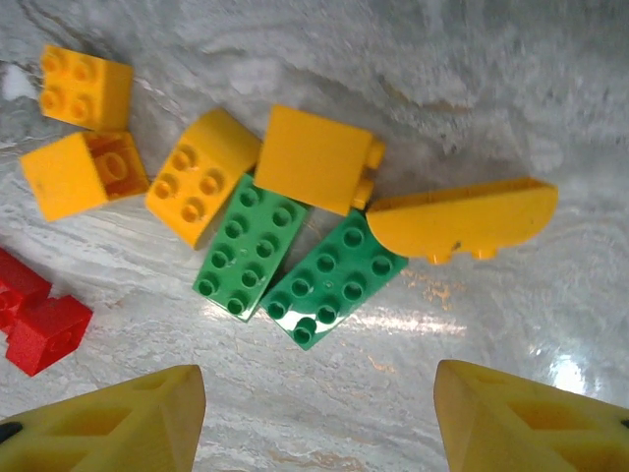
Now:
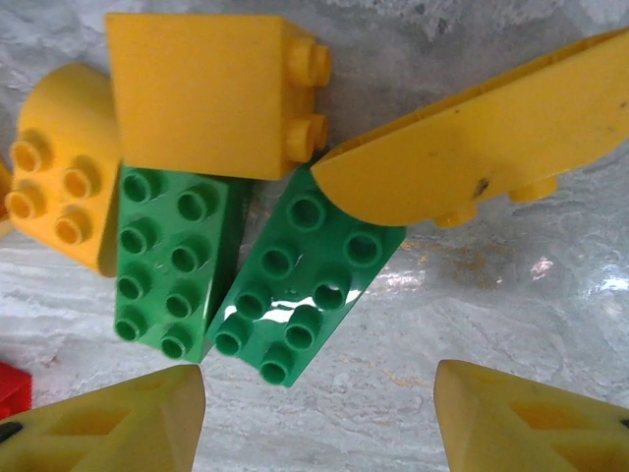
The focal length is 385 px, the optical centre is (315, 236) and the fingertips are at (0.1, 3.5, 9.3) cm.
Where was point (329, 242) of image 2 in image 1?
[362, 258]
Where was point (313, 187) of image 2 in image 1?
[362, 224]
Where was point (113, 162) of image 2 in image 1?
[234, 178]
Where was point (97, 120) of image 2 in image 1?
[231, 150]
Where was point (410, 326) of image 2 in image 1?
[393, 327]
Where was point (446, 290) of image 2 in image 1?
[422, 307]
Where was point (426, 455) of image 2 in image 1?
[382, 426]
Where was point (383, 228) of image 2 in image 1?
[396, 257]
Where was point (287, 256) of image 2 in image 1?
[333, 261]
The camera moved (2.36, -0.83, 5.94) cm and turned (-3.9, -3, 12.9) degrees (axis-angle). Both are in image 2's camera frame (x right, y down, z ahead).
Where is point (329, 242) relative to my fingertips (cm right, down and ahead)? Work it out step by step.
In image 1: (362, 258)
Lens distortion: small
Corrected for the turn = (362, 258) rotated by (3.9, 3, -12.9) degrees = (383, 219)
Shift in x = 383 - 329 = 54 px
Pixels from centre = 383 - 315 = 68 px
Depth = (focal length · move right - pixels from centre · move ahead) / shift = (385 · 2.36 - 68 · 5.94) / 54 = (908.6 - 403.92) / 54 = 504.68 / 54 = 9.3 cm
Right of the camera = (x - centre x) · depth / focal length = (329 - 315) · 9.3 / 385 = 0.3 cm
Down from the camera = (y - centre y) · depth / focal length = (242 - 236) · 9.3 / 385 = 0.1 cm
From the fingertips = (right, down, depth) - fingertips = (0.3, 0.1, 9.3) - (0.1, 3.5, 9.3) = (0.2, -3.4, 0.0) cm
Between the fingers? no
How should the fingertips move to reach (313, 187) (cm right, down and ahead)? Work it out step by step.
In image 1: (362, 224)
Lens distortion: small
Corrected for the turn = (362, 224) rotated by (3.9, 3, -12.9) degrees = (376, 185)
Shift in x = 376 - 313 = 63 px
Pixels from centre = 376 - 315 = 61 px
Depth = (focal length · move right - pixels from centre · move ahead) / shift = (385 · 2.36 - 61 · 5.94) / 63 = (908.6 - 362.34) / 63 = 546.26 / 63 = 8.7 cm
Right of the camera = (x - centre x) · depth / focal length = (313 - 315) · 8.7 / 385 = 0.0 cm
Down from the camera = (y - centre y) · depth / focal length = (187 - 236) · 8.7 / 385 = -1.1 cm
From the fingertips = (right, down, depth) - fingertips = (0.0, -1.1, 8.7) - (0.1, 3.5, 9.3) = (-0.1, -4.6, -0.6) cm
Between the fingers? no
